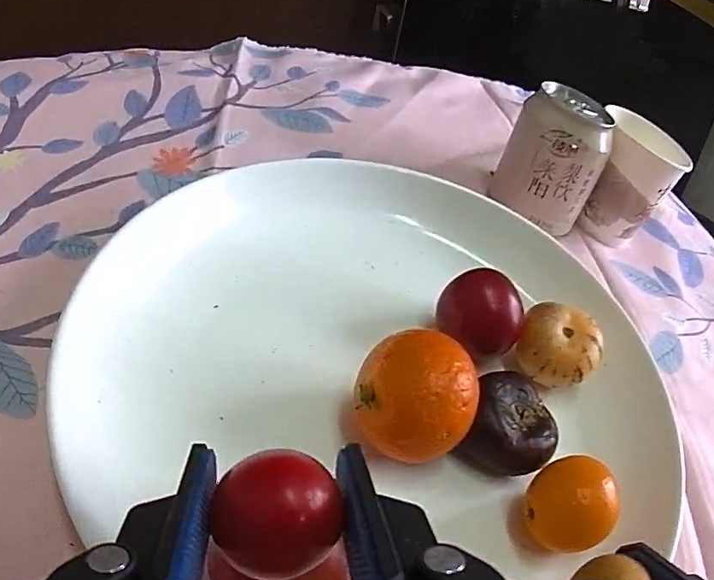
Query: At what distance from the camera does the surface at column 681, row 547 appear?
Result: around 19.3 cm
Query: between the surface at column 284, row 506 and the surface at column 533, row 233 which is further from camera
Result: the surface at column 533, row 233
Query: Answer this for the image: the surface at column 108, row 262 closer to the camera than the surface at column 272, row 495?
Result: no
